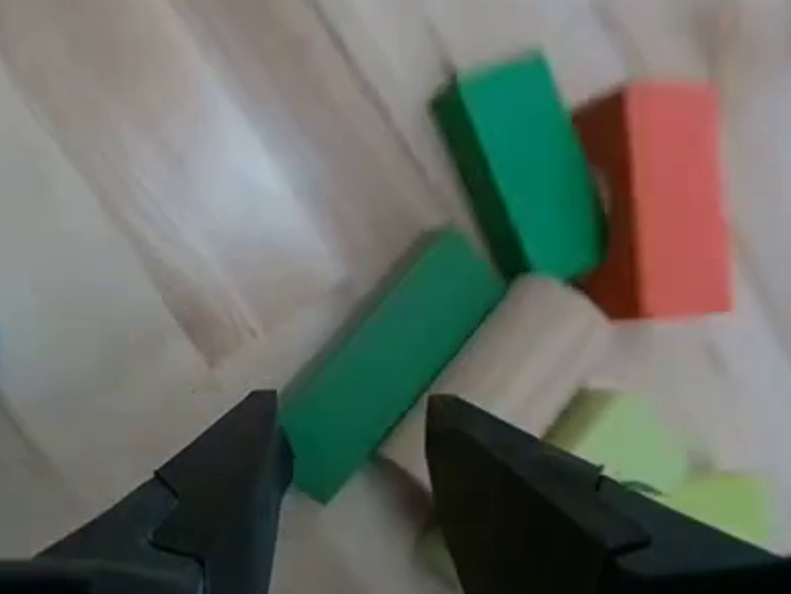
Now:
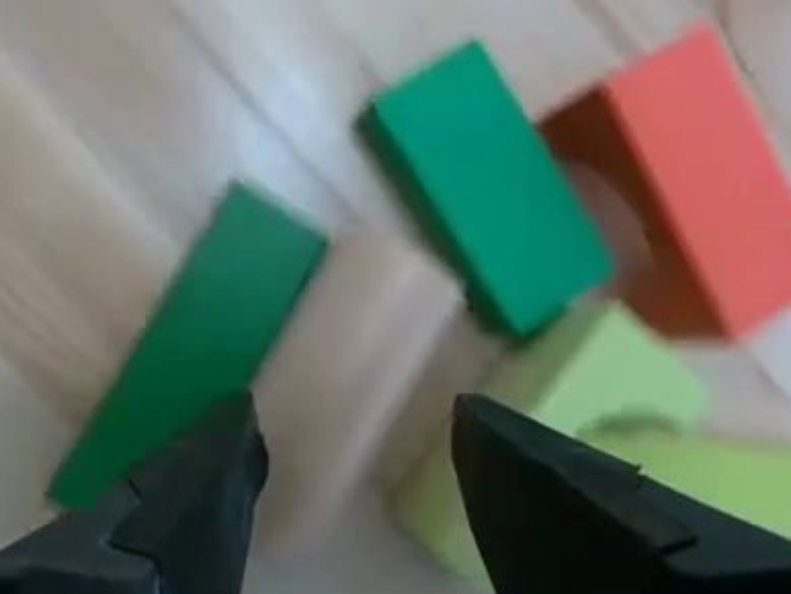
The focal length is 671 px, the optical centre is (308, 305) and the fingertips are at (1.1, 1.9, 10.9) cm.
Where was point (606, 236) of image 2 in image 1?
[601, 227]
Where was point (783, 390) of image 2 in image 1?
[695, 377]
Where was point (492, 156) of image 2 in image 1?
[539, 148]
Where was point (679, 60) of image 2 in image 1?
[674, 98]
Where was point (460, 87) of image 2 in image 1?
[523, 86]
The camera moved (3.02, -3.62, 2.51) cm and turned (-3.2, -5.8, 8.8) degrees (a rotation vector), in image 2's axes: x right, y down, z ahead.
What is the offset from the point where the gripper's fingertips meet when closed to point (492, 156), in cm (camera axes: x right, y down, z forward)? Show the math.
Same point in image 1: (539, 148)
Lens distortion: small
Corrected for the turn = (539, 148) rotated by (3.2, 5.8, -8.8) degrees = (591, 60)
Shift in x = 591 − 492 = 99 px
Pixels from centre = 591 − 308 = 283 px
Depth = (focal length × move right − pixels from centre × move ahead) / shift = (671 × 3.02 − 283 × 2.51) / 99 = (2026.42 − 710.33) / 99 = 1316.09 / 99 = 13.3 cm
Right of the camera = (x − centre x) × depth / focal length = (492 − 308) × 13.3 / 671 = 3.6 cm
Down from the camera = (y − centre y) × depth / focal length = (156 − 305) × 13.3 / 671 = -3.0 cm
Offset = (right, down, depth) − fingertips = (3.6, -3.0, 13.3) − (1.1, 1.9, 10.9) = (2.5, -4.9, 2.4) cm
Would the fingertips close on that exact spot? no
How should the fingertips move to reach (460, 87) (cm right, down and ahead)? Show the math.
Same point in image 1: (523, 86)
Lens distortion: small
Corrected for the turn = (523, 86) rotated by (3.2, 5.8, -8.8) degrees = (564, -3)
Shift in x = 564 − 460 = 104 px
Pixels from centre = 564 − 308 = 256 px
Depth = (focal length × move right − pixels from centre × move ahead) / shift = (671 × 3.02 − 256 × 2.51) / 104 = (2026.42 − 642.56) / 104 = 1383.86 / 104 = 13.3 cm
Right of the camera = (x − centre x) × depth / focal length = (460 − 308) × 13.3 / 671 = 3.0 cm
Down from the camera = (y − centre y) × depth / focal length = (87 − 305) × 13.3 / 671 = -4.3 cm
Offset = (right, down, depth) − fingertips = (3.0, -4.3, 13.3) − (1.1, 1.9, 10.9) = (1.9, -6.2, 2.4) cm
Would the fingertips close on that exact spot? no
